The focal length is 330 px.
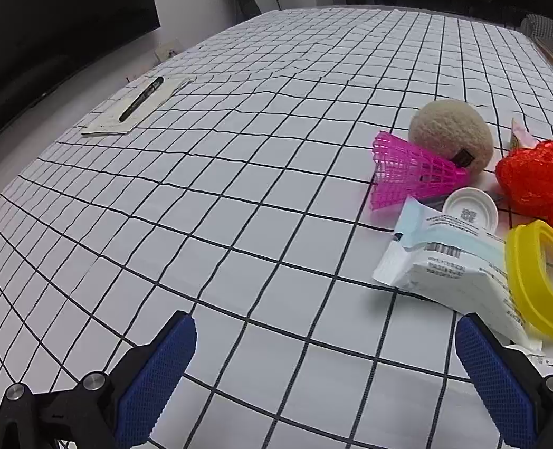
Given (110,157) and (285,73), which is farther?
(285,73)

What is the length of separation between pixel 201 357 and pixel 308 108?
29.0 centimetres

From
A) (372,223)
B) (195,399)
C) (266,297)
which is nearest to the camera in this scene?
(195,399)

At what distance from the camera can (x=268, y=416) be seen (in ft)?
0.480

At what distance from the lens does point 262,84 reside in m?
0.427

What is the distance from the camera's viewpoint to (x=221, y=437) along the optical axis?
0.464 ft

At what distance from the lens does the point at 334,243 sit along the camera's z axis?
21.6 cm

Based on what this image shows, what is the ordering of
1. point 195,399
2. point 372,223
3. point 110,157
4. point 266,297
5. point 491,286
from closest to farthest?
point 491,286
point 195,399
point 266,297
point 372,223
point 110,157

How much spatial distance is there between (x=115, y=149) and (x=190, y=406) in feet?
1.125

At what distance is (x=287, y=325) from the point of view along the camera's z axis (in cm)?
18.1

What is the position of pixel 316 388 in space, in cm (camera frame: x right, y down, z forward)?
(1.9, 8.5, 15.2)

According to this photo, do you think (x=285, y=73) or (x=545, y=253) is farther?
(x=285, y=73)

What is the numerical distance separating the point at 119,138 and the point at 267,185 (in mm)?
266

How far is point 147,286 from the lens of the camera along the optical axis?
0.219 metres

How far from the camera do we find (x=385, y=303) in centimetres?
17.8

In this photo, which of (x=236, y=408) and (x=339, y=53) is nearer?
(x=236, y=408)

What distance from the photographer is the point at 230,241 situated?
234 mm

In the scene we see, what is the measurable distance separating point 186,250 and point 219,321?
68 mm

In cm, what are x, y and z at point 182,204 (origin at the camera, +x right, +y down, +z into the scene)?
(-8.2, -1.7, 27.4)

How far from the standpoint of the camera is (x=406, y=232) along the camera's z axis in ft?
0.569

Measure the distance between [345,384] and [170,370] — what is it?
0.320 feet

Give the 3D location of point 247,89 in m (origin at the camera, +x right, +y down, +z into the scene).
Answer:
(-0.044, -0.186, 0.424)

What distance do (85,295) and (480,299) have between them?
0.898ft
